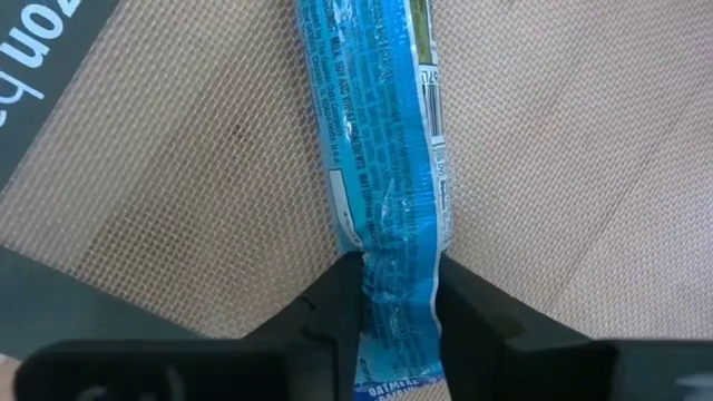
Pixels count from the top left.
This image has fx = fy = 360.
Depth to the bright blue granola bar at [383, 145], please. I need it in millimetres. Just the number.
Answer:
90
Depth comparison between the spot at pixel [677, 294] and the spot at pixel [309, 99]: which is farther?
Answer:
spot at pixel [677, 294]
How far away does the spot at pixel [163, 125] sit from the point where this was shot (millimetres)? Just the number.
Answer:
98
From the camera, how far is the spot at pixel [12, 331] (millimetres)? Just the number.
Answer:
95
Does the spot at pixel [319, 369] appear closer to the camera than the spot at pixel [387, 131] in this picture? (yes/no)
Answer:
yes
Is distance camera to the spot at pixel [382, 372] smaller than 200 millimetres? (yes/no)
Answer:
yes
Estimate the real-world distance between the spot at pixel [163, 125] and the bright blue granola bar at [383, 145]. I need it in millimetres. Just the number.
Answer:
60
Measure the spot at pixel [12, 331] to the spot at pixel [309, 99], straight line. I need it in millimetres. Just the number.
Answer:
101
